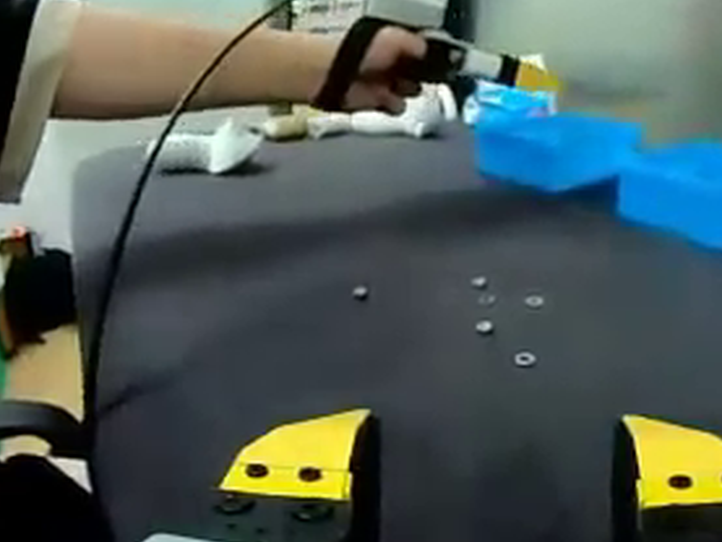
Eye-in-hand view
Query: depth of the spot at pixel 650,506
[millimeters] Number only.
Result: 74
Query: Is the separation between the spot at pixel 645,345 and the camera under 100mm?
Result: No
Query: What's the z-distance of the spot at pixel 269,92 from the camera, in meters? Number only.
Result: 0.418
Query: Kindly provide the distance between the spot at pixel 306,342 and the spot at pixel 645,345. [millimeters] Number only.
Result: 176
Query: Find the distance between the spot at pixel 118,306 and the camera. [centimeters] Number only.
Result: 32.3
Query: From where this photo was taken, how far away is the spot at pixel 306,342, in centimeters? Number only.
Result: 28.9
